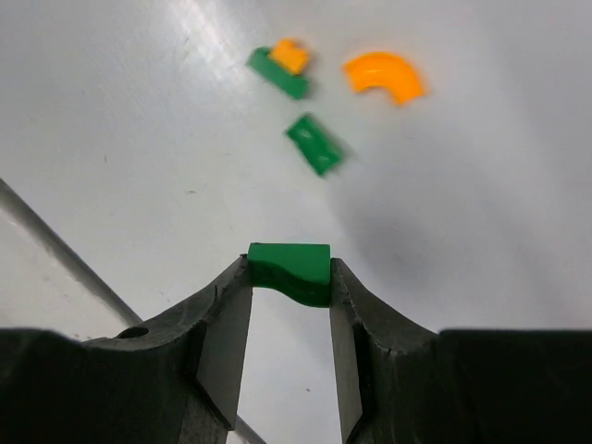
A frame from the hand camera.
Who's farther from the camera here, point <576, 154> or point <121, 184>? point <121, 184>
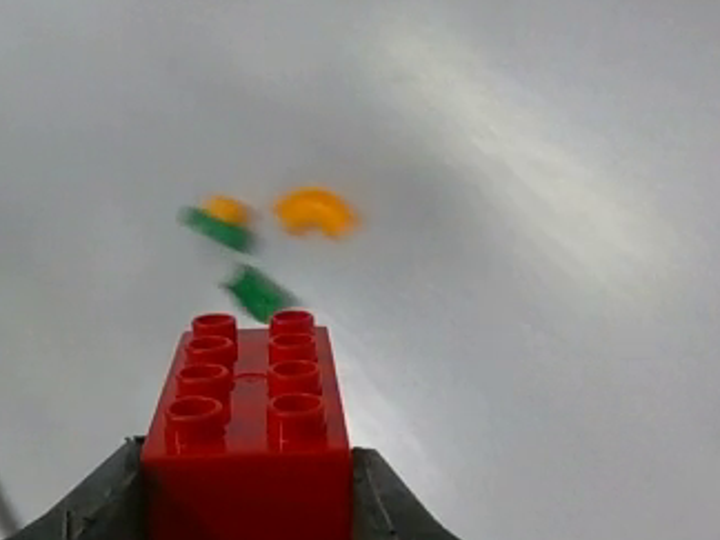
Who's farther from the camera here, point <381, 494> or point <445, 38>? point <445, 38>
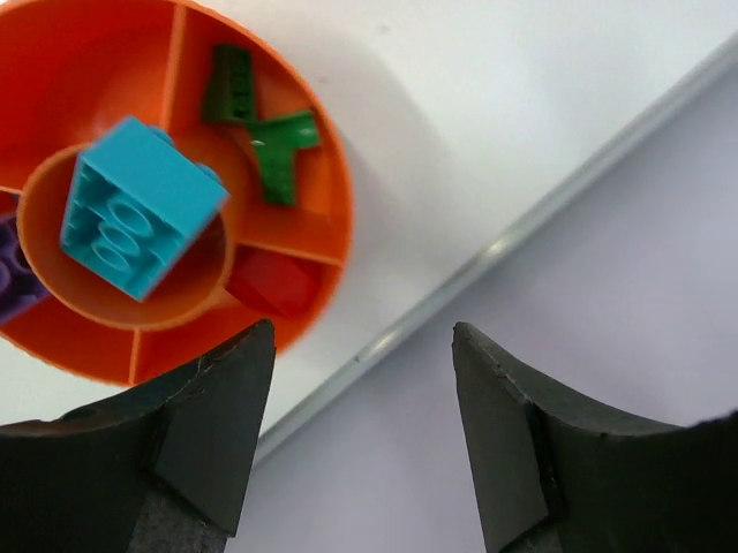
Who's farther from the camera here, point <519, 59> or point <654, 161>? point <654, 161>
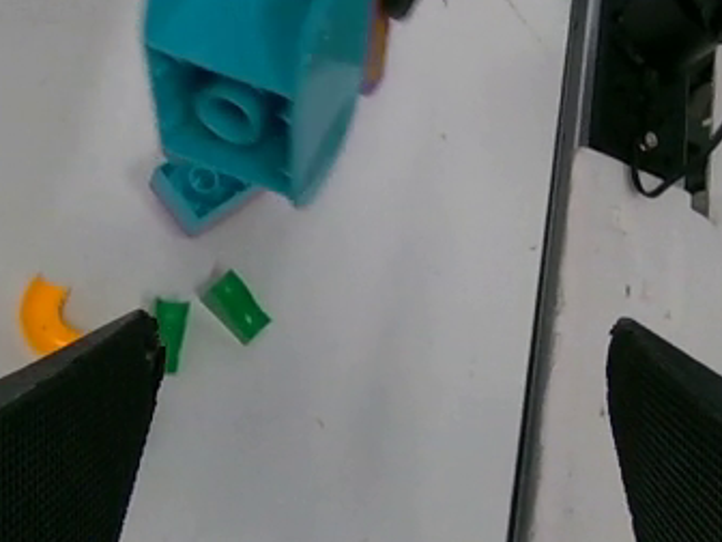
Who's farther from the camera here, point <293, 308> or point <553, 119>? point <553, 119>
